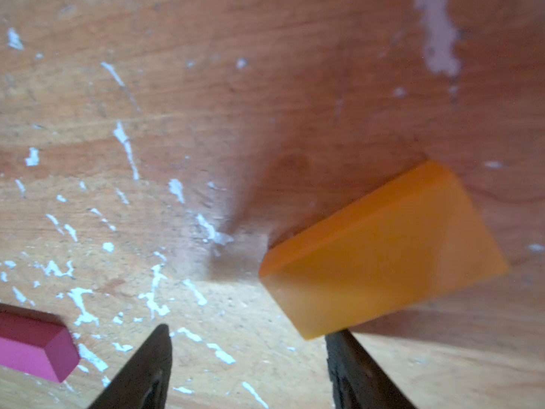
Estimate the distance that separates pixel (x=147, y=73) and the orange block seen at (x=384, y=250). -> From pixel (x=147, y=73) to the orange block seen at (x=384, y=250) it is 9.3 cm.
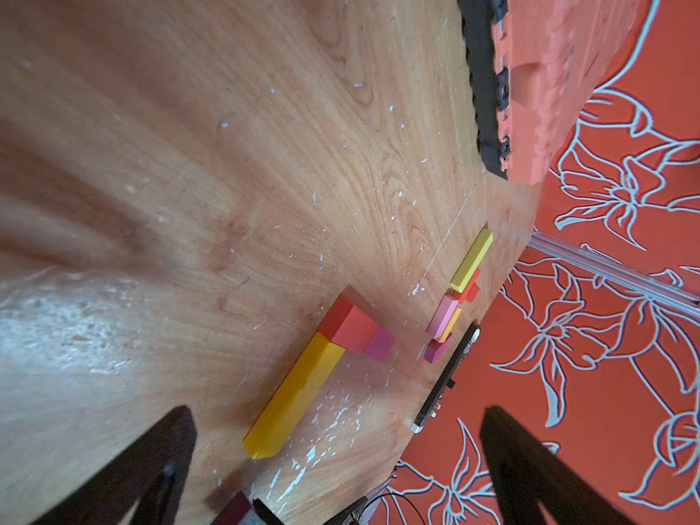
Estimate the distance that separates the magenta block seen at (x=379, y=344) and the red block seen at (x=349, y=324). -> From the magenta block seen at (x=379, y=344) to the red block seen at (x=349, y=324) it is 7.4 cm.
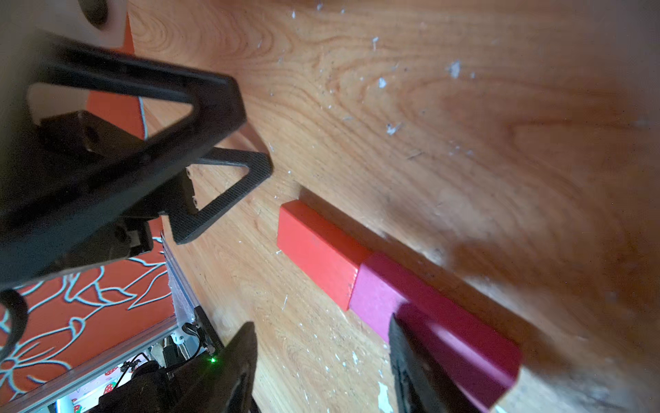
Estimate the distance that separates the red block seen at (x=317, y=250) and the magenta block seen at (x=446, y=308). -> From the red block seen at (x=317, y=250) to the magenta block seen at (x=446, y=308) it is 6.4 cm.
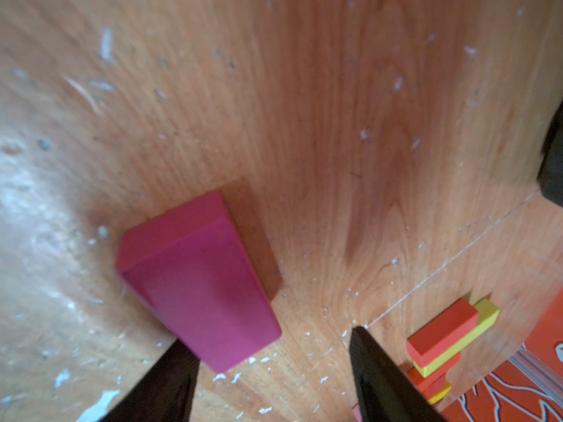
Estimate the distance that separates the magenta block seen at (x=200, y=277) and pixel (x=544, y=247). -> From the magenta block seen at (x=200, y=277) to pixel (x=544, y=247) it is 33.7 cm.
